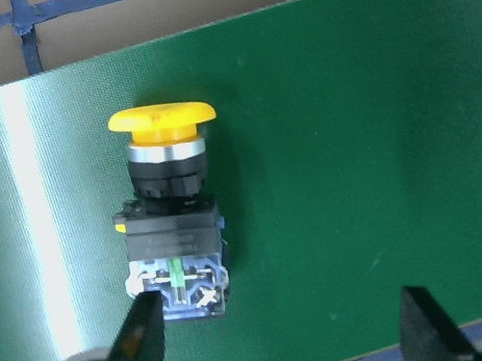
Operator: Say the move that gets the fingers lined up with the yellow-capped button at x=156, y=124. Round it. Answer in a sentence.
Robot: Move 0.04 meters left and 0.06 meters up to align with the yellow-capped button at x=156, y=124.
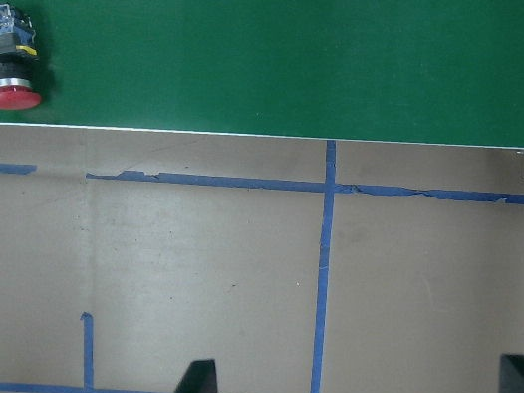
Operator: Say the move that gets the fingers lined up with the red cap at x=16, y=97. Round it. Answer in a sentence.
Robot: Move 0.26 meters left and 0.12 meters up to align with the red cap at x=16, y=97.
